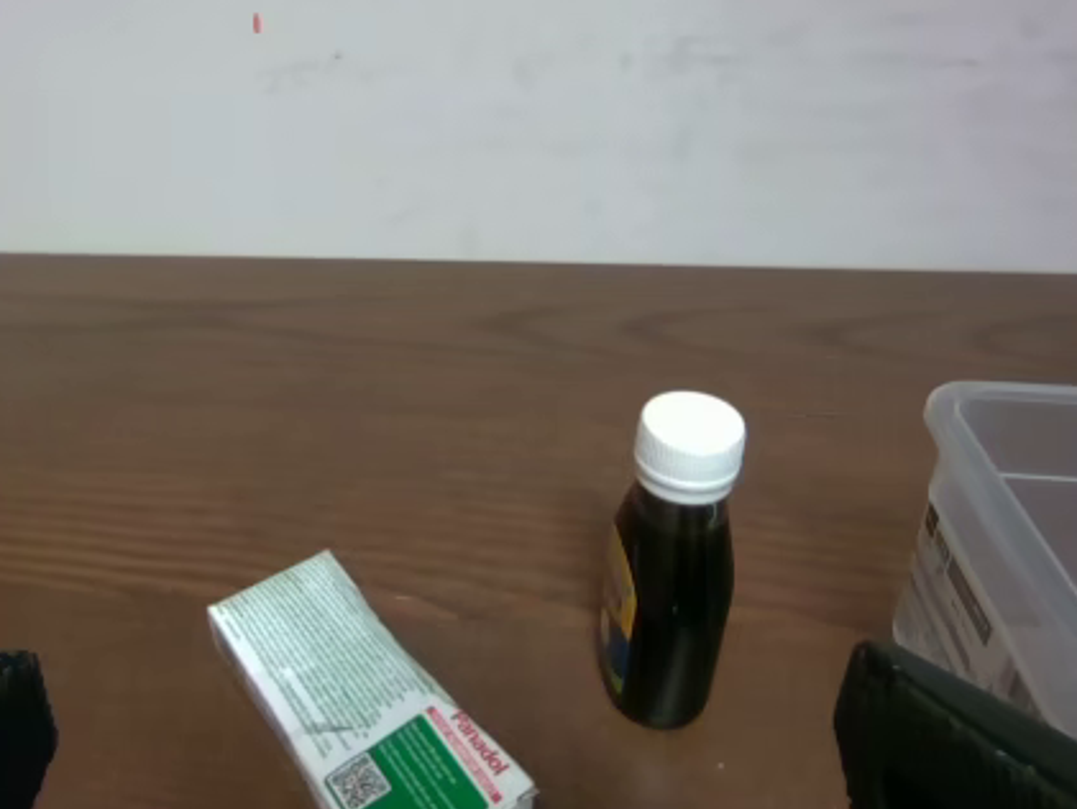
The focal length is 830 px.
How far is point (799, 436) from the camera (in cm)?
41.4
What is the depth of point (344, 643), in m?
0.267
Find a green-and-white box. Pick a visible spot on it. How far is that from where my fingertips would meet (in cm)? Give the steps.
Where the fingertips would meet: pixel (415, 687), depth ≈ 9.5 cm
Green-and-white box: pixel (364, 738), depth ≈ 24.1 cm
Ahead = object depth - fingertip depth = 24.1 - 9.5 = 14.6 cm
Right of the fingertips ≈ -1.6 cm
Down from the fingertips ≈ 6.6 cm
Straight-line distance = √(ahead² + right² + down²) = √(14.6² + (-1.6)² + 6.6²) = 16.1 cm
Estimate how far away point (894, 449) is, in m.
0.403
